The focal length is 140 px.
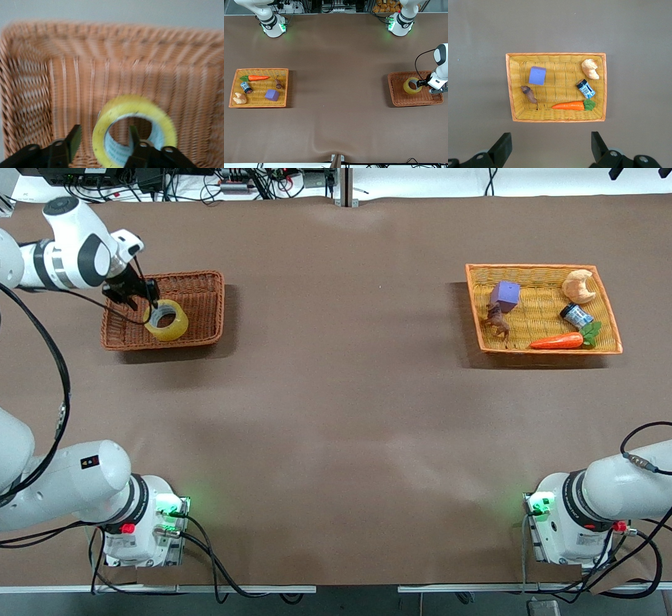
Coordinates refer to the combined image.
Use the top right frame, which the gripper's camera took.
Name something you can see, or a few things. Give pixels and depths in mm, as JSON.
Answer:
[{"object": "orange basket", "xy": [511, 87], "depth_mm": 542}]

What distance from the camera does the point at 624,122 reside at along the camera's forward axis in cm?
63.6

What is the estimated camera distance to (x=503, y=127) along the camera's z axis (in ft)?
2.095

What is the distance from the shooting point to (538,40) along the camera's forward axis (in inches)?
22.88

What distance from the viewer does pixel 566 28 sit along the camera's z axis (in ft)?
1.884

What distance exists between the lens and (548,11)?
564 millimetres

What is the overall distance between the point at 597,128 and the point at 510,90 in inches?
16.91

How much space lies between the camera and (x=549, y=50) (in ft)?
1.927

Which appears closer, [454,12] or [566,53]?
[566,53]

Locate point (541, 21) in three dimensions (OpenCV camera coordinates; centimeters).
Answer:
(-8.4, -26.5, 57.0)

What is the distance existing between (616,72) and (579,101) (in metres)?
0.210

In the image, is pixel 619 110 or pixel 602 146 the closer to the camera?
pixel 602 146

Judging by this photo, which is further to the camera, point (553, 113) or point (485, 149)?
point (485, 149)

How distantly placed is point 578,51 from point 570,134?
38.9 centimetres

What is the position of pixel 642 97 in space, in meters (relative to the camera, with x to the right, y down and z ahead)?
(0.377, 0.059, 0.618)

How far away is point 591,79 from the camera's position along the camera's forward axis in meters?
0.587

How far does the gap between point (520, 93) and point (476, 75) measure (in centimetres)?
21.8

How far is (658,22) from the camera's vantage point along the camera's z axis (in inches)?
22.45
